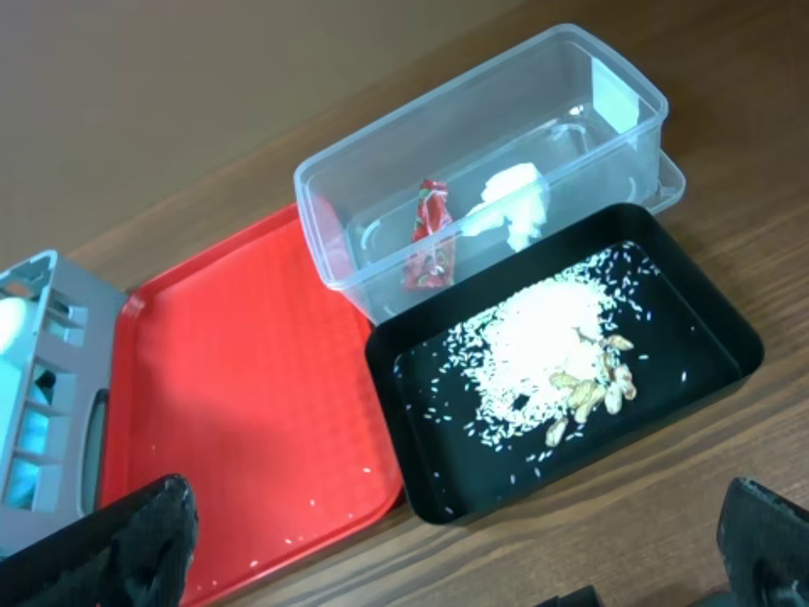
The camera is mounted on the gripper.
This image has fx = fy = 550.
What's the actual width across the black tray at column 691, row 336 in cm? 18.3cm.
